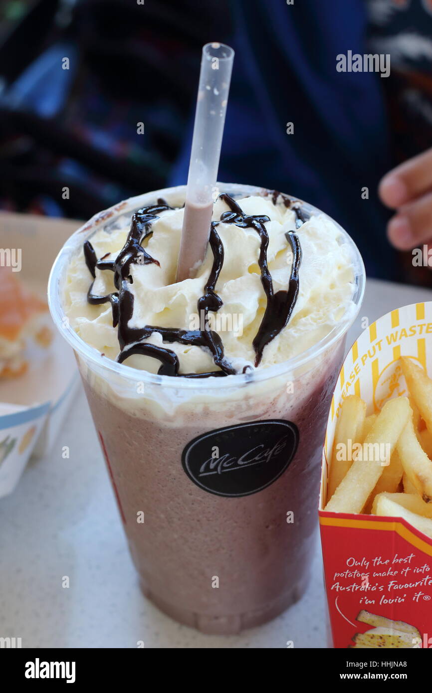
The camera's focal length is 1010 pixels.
distance the whipped cream at <229, 287> to the cup rim at <192, 382> = 0.04 meters
lens-to-cup rim at <192, 382> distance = 0.29 meters
3D dist the surface at <96, 286> to the french fry at <371, 467> = 0.10 meters
lens-to-clear plastic straw at <204, 155> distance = 0.29 meters
the french fry at <371, 467> z-depth = 0.30 meters
